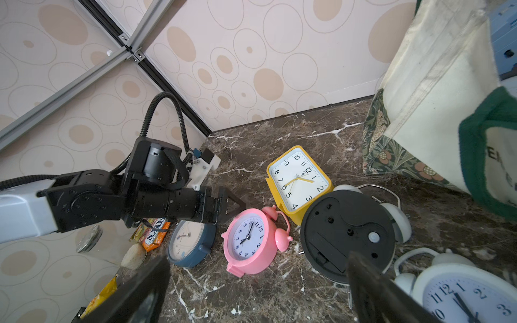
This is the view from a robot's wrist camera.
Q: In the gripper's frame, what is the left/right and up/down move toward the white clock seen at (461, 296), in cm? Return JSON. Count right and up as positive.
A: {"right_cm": 19.5, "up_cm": -9.9}
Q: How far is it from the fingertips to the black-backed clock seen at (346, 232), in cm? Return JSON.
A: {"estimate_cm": 19.4}
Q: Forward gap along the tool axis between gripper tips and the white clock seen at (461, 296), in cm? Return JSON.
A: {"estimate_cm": 4.0}
